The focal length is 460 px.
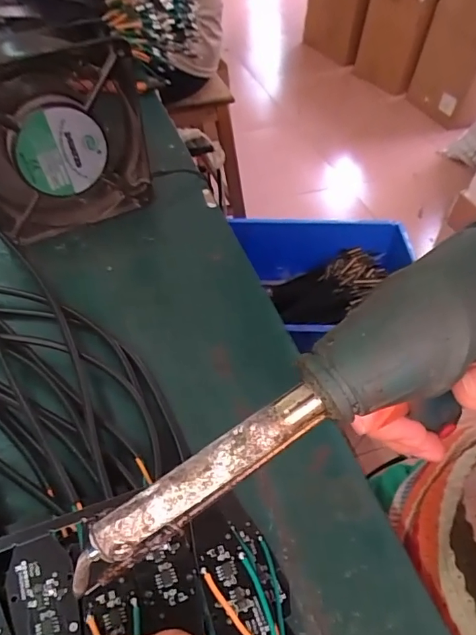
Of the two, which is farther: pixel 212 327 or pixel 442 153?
pixel 442 153

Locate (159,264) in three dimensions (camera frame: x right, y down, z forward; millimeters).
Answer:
(-56, -37, 333)

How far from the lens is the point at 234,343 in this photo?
0.292 metres

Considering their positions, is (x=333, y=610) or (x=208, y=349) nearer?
(x=333, y=610)

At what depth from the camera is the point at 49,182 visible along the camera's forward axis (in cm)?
32.1

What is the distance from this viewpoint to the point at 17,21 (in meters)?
0.538

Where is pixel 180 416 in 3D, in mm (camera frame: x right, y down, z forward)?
(-32, 55, 252)

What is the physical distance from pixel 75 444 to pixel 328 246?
1.251 m

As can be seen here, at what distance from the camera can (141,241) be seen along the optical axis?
34.7 cm

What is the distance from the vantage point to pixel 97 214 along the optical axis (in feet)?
1.196

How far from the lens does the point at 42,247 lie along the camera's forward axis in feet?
1.110

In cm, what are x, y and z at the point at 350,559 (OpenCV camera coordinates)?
(5.2, 11.2, 20.5)

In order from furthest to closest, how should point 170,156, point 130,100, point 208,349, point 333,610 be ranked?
point 170,156, point 130,100, point 208,349, point 333,610

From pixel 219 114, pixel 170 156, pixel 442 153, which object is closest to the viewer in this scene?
pixel 170 156

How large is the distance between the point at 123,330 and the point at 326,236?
1149 mm

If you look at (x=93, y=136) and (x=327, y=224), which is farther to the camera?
(x=327, y=224)

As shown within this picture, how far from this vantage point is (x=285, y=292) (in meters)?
1.307

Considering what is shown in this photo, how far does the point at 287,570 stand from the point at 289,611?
0.053ft

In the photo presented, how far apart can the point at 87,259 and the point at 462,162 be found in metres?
2.259

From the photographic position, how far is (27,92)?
30.6 centimetres

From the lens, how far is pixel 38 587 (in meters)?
0.156

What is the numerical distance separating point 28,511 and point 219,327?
0.499 ft

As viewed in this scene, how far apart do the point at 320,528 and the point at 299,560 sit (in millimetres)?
19
